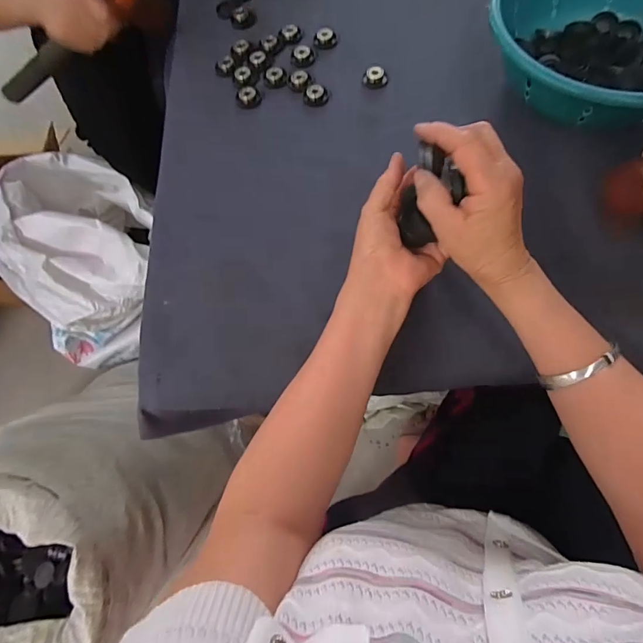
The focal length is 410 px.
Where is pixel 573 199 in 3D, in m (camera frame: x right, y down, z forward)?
(0.279, -0.135, 0.439)

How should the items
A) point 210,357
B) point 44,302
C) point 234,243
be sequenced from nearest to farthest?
point 210,357
point 234,243
point 44,302

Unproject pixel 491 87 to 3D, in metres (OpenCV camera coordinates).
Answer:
(0.212, -0.291, 0.494)

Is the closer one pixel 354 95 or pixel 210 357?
pixel 210 357

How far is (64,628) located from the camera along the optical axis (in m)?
0.50

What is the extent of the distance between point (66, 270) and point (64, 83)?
32.7cm

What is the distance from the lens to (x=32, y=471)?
0.56 meters

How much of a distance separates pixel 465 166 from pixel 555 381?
0.17m

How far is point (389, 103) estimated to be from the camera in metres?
0.52

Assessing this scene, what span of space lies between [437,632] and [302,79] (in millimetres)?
583

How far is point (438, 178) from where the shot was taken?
0.31 metres

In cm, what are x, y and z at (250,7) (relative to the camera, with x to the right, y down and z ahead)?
(-10.4, -46.3, 60.0)

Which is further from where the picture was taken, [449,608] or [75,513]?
[75,513]

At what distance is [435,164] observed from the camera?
0.31 metres

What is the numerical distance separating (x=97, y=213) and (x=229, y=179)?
2.048 feet

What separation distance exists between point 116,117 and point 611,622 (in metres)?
0.94

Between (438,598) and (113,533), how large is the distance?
0.45 m

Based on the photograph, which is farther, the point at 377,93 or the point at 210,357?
the point at 377,93

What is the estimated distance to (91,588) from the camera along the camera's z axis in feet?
1.54

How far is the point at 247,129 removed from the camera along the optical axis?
0.52m

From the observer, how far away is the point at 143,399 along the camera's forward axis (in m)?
0.41

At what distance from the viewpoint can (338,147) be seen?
0.53 meters

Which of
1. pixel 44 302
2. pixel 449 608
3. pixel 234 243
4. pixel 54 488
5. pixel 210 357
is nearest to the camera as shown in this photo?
pixel 449 608
